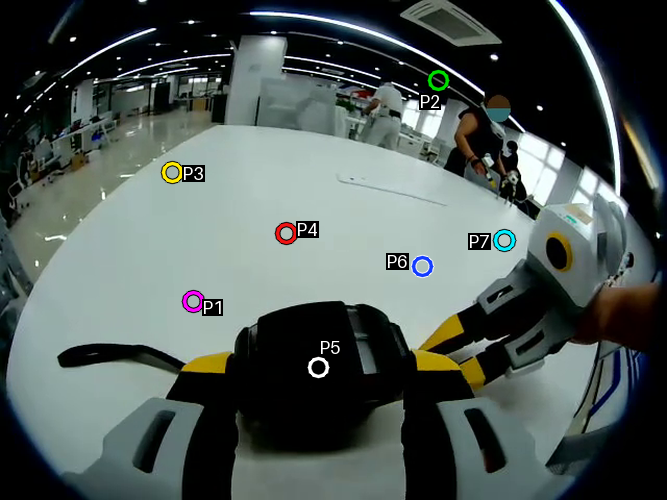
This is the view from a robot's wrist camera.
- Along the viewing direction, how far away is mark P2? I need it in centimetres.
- 368.2 centimeters
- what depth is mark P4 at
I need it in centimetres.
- 26.0 centimeters
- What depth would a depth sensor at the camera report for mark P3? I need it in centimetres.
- 33.4 centimeters
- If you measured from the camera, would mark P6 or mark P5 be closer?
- mark P5
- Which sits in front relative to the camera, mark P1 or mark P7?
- mark P1
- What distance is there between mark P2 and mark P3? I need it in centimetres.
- 611.1 centimeters
